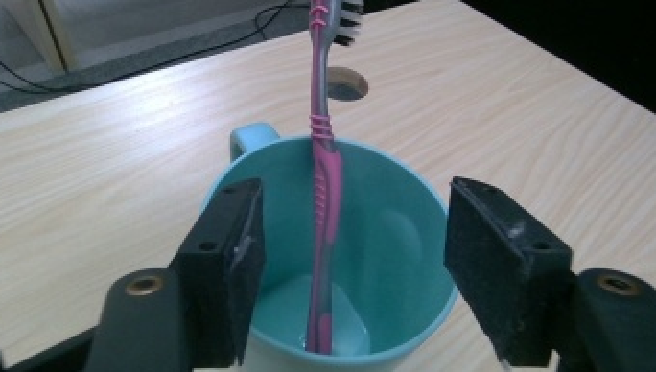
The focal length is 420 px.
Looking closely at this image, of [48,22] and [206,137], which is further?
[48,22]

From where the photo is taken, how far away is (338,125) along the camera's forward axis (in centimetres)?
32.6

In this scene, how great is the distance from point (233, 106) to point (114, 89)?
0.092 meters

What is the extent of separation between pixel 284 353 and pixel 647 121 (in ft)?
1.431

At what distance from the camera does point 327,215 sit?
0.161 meters

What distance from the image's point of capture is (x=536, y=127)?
36.2cm

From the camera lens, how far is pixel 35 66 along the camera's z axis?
1.311 m

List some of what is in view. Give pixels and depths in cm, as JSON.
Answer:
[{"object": "pink toothbrush", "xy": [323, 175], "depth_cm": 15.9}, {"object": "teal mug", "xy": [342, 271], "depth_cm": 21.5}]

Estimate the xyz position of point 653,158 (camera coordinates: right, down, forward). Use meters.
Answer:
(0.277, -0.024, 0.360)

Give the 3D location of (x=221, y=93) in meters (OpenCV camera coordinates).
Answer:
(-0.085, -0.074, 0.329)

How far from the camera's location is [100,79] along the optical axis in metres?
1.330

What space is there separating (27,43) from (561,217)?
5.522 feet

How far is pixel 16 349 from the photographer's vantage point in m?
0.187

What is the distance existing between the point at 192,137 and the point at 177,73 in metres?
0.079

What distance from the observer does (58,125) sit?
0.280 meters

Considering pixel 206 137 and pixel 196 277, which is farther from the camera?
pixel 206 137

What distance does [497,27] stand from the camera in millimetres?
479

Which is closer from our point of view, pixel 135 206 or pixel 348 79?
pixel 135 206
